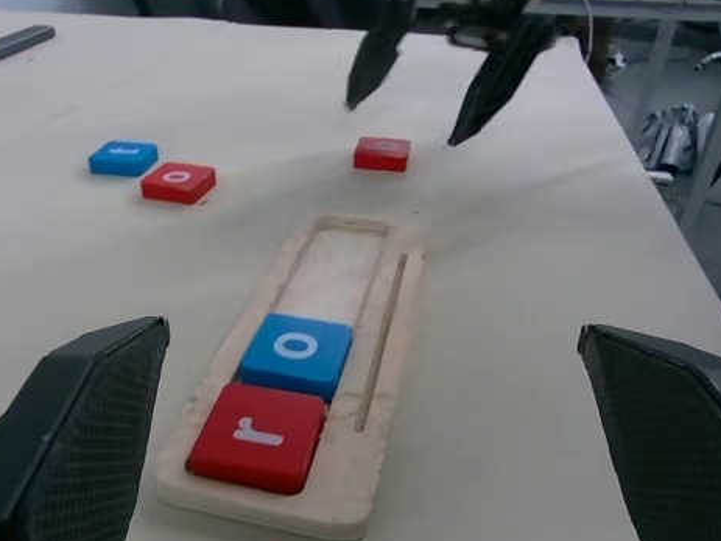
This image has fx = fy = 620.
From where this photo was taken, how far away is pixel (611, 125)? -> roughly 43.4 cm
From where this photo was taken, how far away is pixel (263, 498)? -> roughly 14.6 cm
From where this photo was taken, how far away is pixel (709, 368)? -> roughly 7.5 cm
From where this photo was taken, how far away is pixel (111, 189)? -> roughly 32.6 cm
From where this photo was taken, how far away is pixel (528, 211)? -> roughly 31.7 cm
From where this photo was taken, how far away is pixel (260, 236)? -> roughly 28.7 cm
